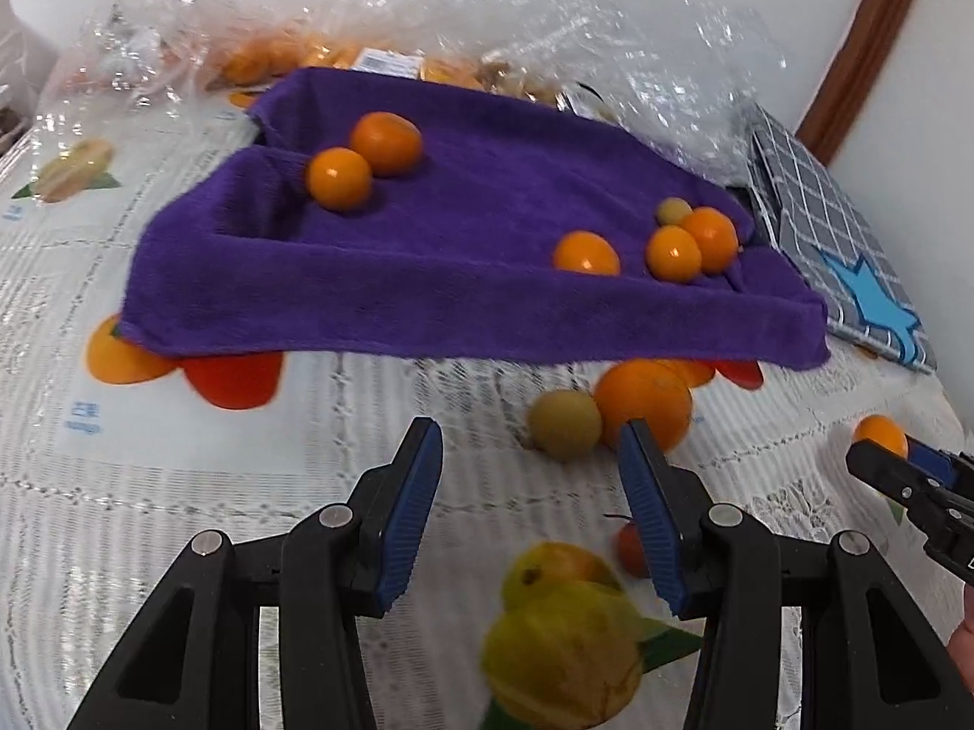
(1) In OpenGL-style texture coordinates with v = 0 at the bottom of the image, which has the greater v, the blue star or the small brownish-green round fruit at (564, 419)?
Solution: the blue star
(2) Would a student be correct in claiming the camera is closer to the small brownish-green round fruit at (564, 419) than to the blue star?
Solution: yes
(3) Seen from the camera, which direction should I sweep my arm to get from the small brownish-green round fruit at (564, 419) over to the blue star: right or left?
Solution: right
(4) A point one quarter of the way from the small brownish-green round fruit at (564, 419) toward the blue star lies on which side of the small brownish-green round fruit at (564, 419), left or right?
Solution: right
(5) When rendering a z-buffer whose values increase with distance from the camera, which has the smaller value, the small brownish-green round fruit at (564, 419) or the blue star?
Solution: the small brownish-green round fruit
